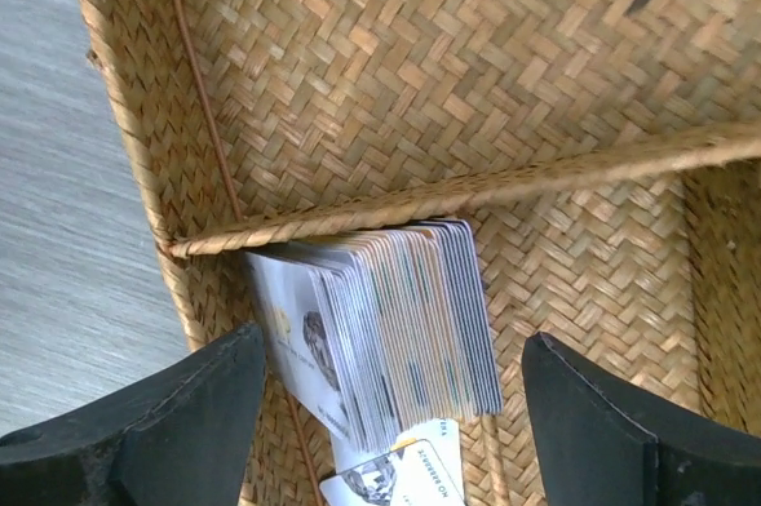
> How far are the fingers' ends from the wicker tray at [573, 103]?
around 11.4 cm
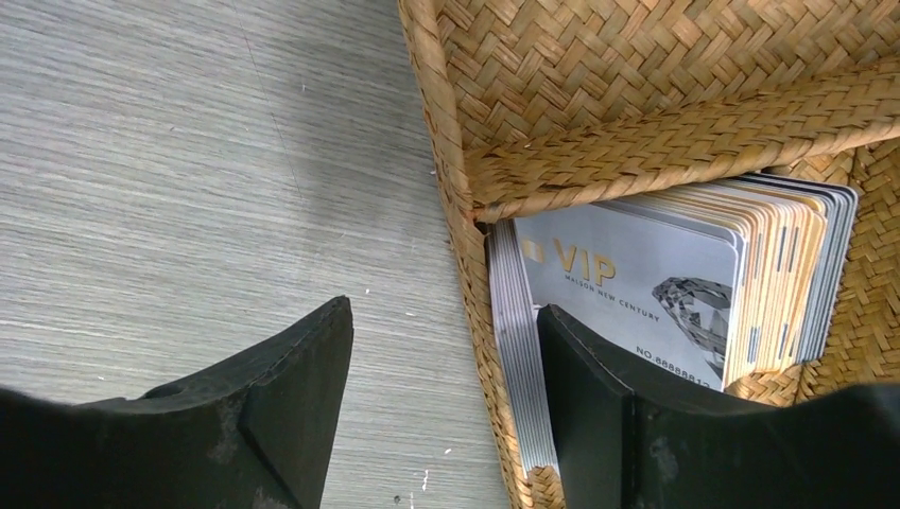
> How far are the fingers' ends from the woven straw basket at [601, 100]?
around 9.7 cm
